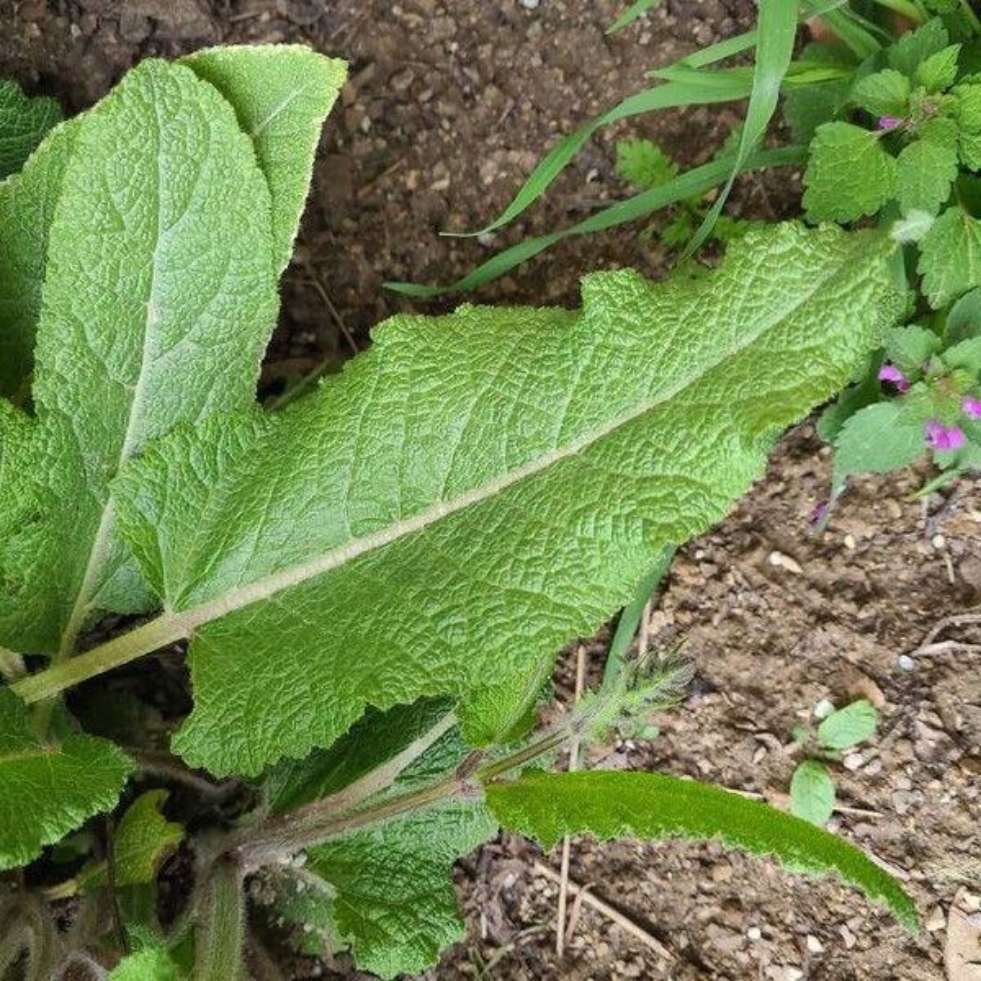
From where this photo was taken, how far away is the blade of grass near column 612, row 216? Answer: 64.2cm
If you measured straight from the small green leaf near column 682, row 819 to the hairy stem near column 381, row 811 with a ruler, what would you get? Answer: 11.2cm
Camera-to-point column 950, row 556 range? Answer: 64.2cm
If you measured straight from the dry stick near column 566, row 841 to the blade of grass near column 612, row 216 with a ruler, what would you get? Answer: 20.6cm
